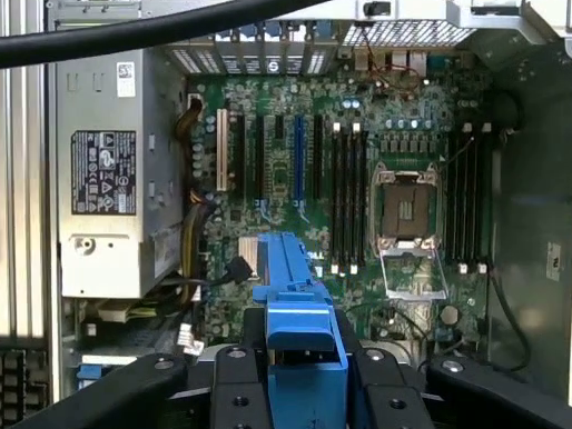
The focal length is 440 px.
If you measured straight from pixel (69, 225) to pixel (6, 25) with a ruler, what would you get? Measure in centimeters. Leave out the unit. 30.6
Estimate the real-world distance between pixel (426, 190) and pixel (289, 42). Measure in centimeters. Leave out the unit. 22.3
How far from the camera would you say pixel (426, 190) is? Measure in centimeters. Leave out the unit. 48.0
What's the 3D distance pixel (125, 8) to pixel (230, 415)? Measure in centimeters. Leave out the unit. 31.8
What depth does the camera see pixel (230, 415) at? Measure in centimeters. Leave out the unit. 8.1
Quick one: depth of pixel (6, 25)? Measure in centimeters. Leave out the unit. 46.9
